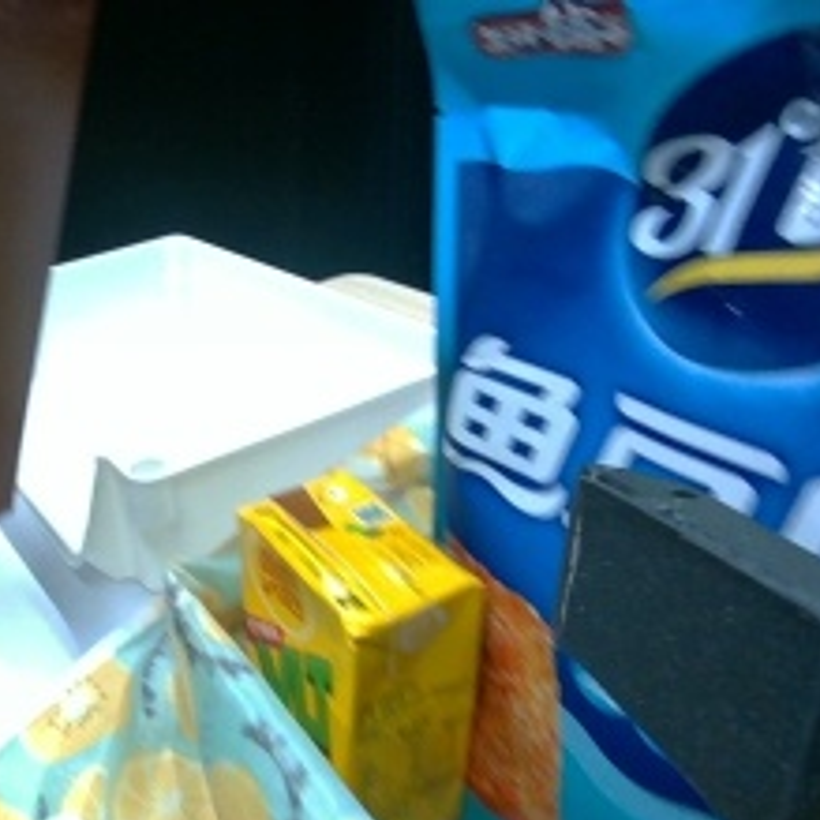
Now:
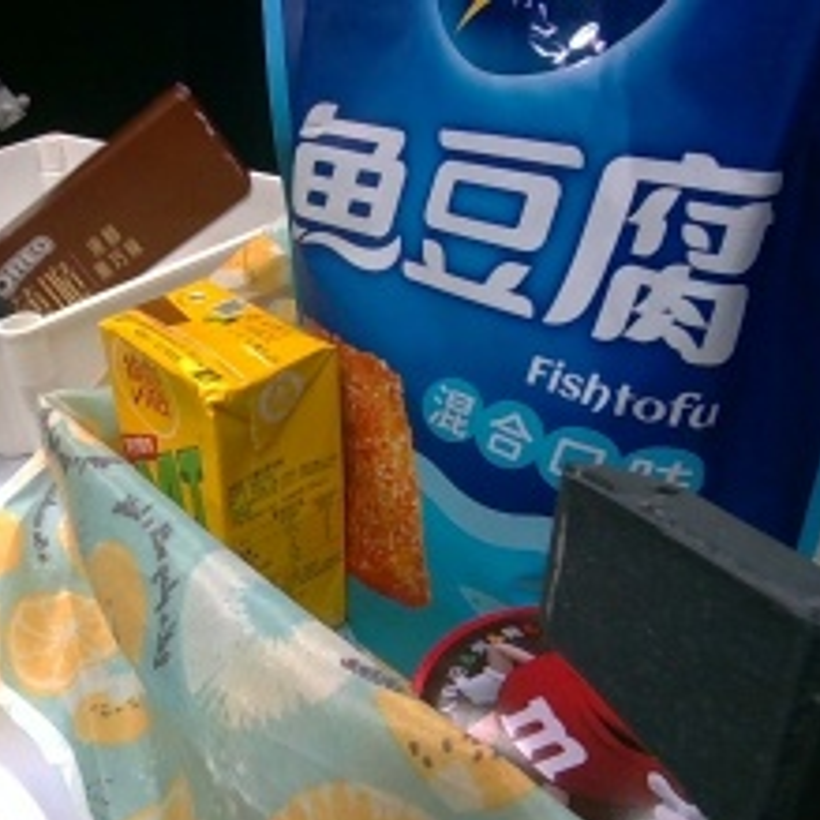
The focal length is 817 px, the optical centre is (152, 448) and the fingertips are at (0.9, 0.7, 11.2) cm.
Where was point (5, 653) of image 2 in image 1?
out of view
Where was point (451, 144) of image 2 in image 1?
[630, 412]
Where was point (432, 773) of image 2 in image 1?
out of view
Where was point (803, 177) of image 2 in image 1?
out of view
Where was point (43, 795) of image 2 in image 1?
out of view
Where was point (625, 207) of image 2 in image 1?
out of view
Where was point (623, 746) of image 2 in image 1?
out of view
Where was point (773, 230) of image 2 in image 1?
out of view
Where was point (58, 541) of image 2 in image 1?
[165, 694]
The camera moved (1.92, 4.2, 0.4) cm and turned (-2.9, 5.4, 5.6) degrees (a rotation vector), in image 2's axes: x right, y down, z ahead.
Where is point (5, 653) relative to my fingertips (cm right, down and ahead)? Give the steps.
Match in image 1: out of view, so can't triangulate
Estimated depth ≈ 25.2 cm
Right of the camera = (x - centre x) * depth / focal length = (5 - 152) * 25.2 / 817 = -4.5 cm
Down from the camera = (y - centre y) * depth / focal length = (653 - 448) * 25.2 / 817 = 6.3 cm
Offset = (right, down, depth) - fingertips = (-4.5, 6.3, 25.2) - (0.9, 0.7, 11.2) = (-5.4, 5.6, 14.0) cm
Between the fingers? no
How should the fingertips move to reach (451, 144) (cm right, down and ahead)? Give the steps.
Match in image 1: (630, 412)
Lens distortion: small
Corrected for the turn = (630, 412) rotated by (2.9, -5.4, -5.6) degrees = (526, 332)
Shift in y = 332 - 144 = 188 px
Pixels from centre = 332 - 448 = -116 px
Depth = (focal length * move down - pixels from centre * move ahead) / shift = (817 * 4.2 - (-116) * 0.4) / 188 = (3431.4 - (-46.4)) / 188 = 3477.8 / 188 = 18.5 cm
Right of the camera = (x - centre x) * depth / focal length = (451 - 152) * 18.5 / 817 = 6.8 cm
Down from the camera = (y - centre y) * depth / focal length = (144 - 448) * 18.5 / 817 = -6.9 cm
Offset = (right, down, depth) - fingertips = (6.8, -6.9, 18.5) - (0.9, 0.7, 11.2) = (5.9, -7.6, 7.3) cm
Between the fingers? no
